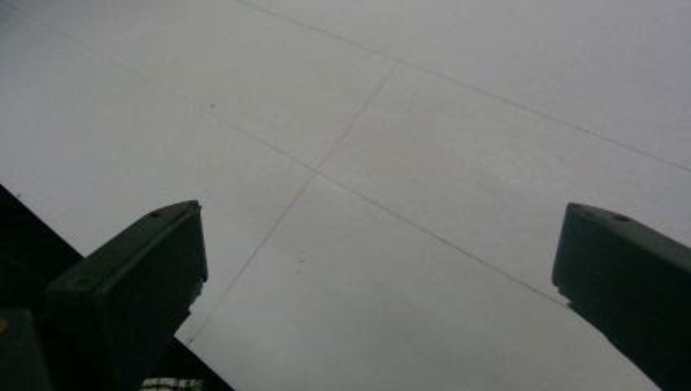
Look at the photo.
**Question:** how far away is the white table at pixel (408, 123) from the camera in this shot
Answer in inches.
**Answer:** 8.1in

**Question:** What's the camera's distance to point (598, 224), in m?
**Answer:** 0.076m

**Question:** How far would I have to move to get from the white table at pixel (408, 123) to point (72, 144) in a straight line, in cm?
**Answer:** 21.8cm

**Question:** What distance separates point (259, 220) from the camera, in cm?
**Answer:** 19.2cm

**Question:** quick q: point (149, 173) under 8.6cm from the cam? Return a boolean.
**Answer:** false

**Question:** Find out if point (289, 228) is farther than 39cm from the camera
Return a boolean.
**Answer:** false

